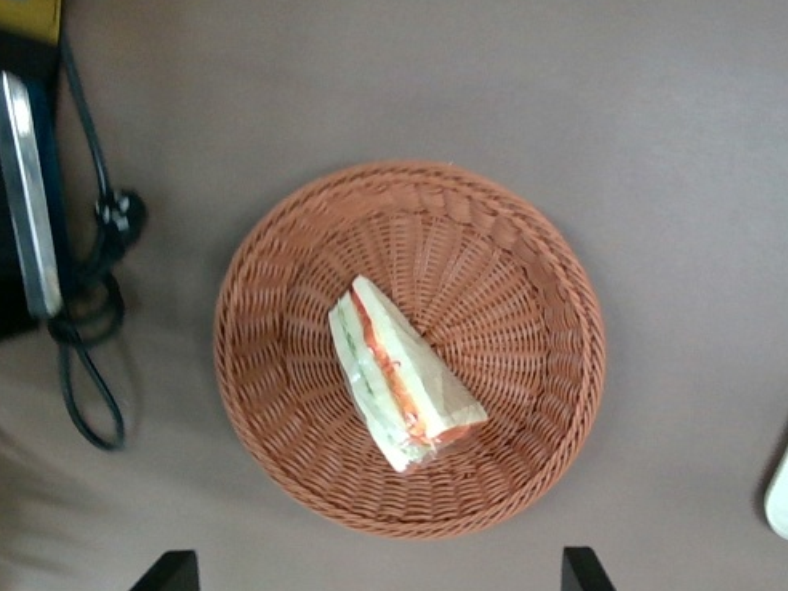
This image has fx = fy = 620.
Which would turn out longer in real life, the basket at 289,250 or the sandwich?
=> the basket
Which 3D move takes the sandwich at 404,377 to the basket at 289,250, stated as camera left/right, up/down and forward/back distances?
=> left 9.2 centimetres, up 9.3 centimetres and forward 4.9 centimetres
